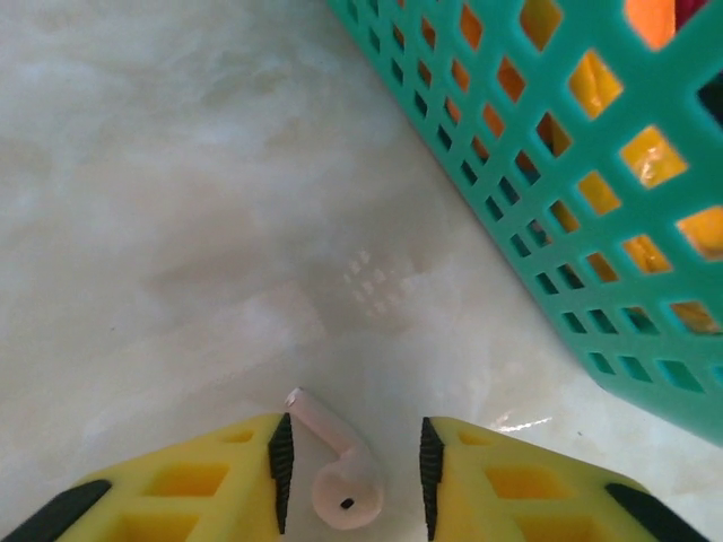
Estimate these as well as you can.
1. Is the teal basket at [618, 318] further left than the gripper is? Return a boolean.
false
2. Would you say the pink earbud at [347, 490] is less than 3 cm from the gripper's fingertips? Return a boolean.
true
